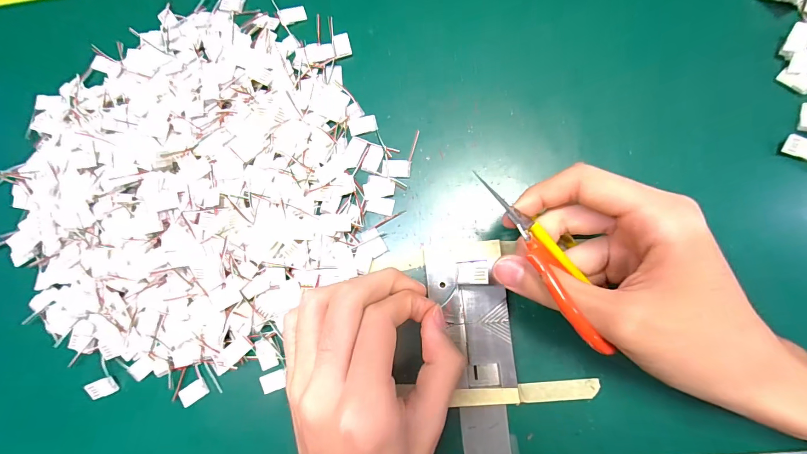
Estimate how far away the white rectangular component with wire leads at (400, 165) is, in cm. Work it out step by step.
Endpoints: (417, 129), (406, 178)
True size: about 3.6 cm
Apparent size = sqrt((417 - 406)^2 + (178 - 129)^2) = 50 px
Focal length: about 350 px
Depth = focal length * true size / apparent size = 350 * 3.6 / 50 = 25.2 cm
